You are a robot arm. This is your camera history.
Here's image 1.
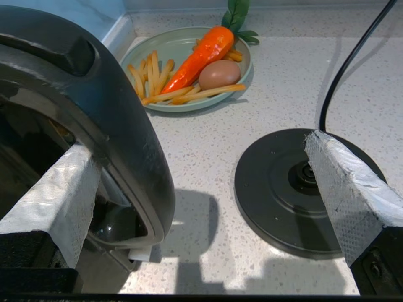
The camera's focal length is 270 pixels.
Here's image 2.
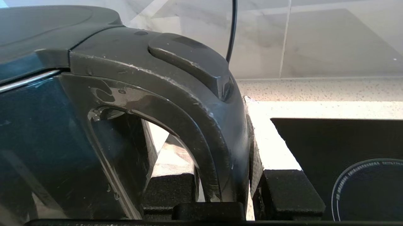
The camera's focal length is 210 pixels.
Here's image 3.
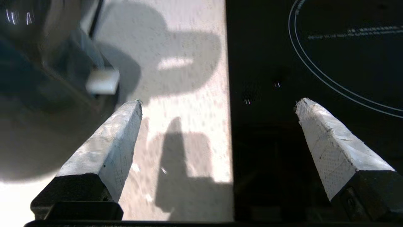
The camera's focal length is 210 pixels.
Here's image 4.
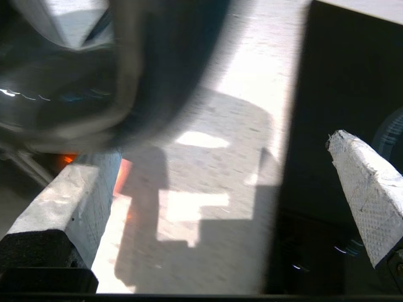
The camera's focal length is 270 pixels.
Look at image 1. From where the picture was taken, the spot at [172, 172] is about 310 mm away.
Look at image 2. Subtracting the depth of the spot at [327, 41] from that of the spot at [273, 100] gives 56 mm.
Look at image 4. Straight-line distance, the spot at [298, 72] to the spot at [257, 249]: 142 mm.
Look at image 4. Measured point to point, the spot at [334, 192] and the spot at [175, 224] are 101 mm apart.
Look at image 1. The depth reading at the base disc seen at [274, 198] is 261 mm.
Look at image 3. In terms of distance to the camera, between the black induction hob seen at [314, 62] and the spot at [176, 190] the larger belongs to the black induction hob seen at [314, 62].
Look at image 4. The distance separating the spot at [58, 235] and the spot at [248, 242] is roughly 107 mm.
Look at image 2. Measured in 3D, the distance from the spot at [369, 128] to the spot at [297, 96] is 120 mm.
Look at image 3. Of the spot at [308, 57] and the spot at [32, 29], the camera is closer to the spot at [32, 29].
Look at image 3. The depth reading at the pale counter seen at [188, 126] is 167 mm.
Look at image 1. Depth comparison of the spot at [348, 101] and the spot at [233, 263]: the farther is the spot at [348, 101].
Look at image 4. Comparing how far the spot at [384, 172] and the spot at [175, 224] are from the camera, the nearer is the spot at [384, 172].
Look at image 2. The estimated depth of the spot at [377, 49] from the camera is 330 mm.
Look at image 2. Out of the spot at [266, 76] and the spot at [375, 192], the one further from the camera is the spot at [266, 76].
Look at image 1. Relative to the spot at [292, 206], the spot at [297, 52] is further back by 169 mm.
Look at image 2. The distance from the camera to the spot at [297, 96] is 381 mm.
